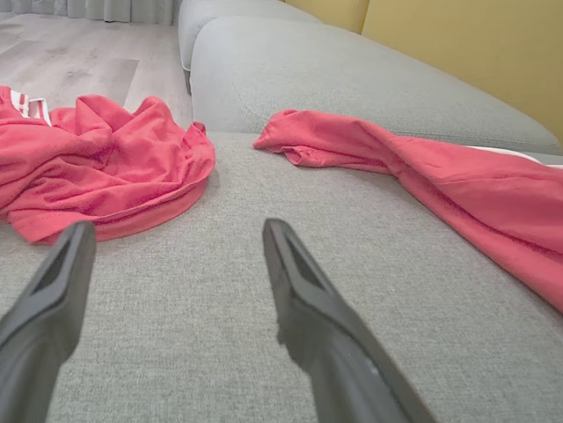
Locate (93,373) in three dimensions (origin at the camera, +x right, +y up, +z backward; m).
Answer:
(-0.081, -0.072, -0.178)

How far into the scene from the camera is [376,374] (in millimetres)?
72

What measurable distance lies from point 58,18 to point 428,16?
9.718ft

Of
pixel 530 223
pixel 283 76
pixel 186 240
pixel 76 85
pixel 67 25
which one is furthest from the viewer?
pixel 67 25

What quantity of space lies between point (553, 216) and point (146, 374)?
0.268 m

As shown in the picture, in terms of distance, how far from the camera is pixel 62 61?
2.001 metres

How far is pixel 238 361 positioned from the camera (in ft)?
0.667

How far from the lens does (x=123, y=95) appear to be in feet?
5.481

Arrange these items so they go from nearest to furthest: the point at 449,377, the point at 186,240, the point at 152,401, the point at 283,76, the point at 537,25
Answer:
the point at 152,401 → the point at 449,377 → the point at 186,240 → the point at 283,76 → the point at 537,25

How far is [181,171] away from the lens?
30.4 cm

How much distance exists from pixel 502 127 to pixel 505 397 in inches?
25.32

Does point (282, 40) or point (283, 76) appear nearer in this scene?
point (283, 76)

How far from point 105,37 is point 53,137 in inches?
111.87

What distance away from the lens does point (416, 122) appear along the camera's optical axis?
2.383 feet

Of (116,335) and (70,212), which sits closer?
(116,335)

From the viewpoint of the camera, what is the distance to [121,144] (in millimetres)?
322

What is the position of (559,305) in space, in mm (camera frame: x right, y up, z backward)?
(150, -52, -276)

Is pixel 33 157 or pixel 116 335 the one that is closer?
pixel 116 335

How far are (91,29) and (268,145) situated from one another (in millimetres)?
3073

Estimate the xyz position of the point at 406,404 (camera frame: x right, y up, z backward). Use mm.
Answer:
(18, -28, -68)

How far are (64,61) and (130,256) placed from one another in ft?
7.172

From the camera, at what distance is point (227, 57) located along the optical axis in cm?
99.4

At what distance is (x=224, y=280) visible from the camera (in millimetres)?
243
